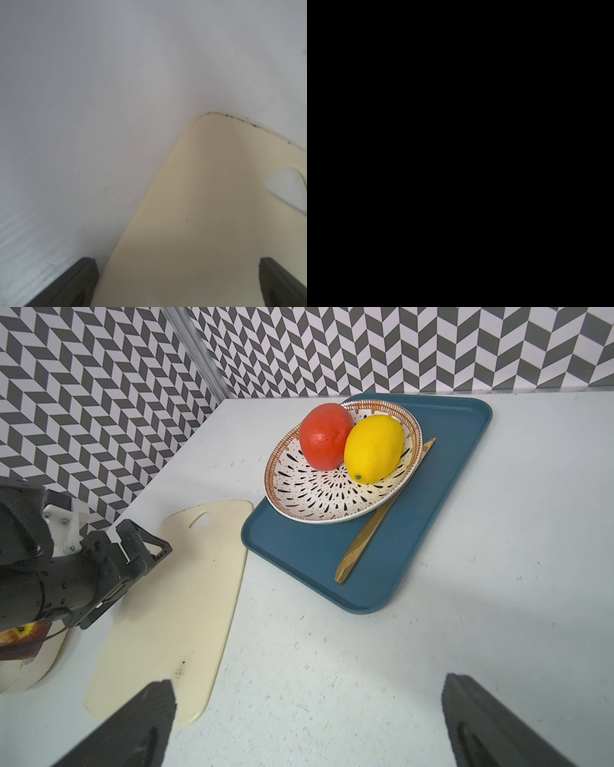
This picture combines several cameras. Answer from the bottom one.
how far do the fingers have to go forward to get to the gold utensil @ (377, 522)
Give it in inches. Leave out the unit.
8.2

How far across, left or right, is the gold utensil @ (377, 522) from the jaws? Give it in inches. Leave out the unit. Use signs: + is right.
4.3

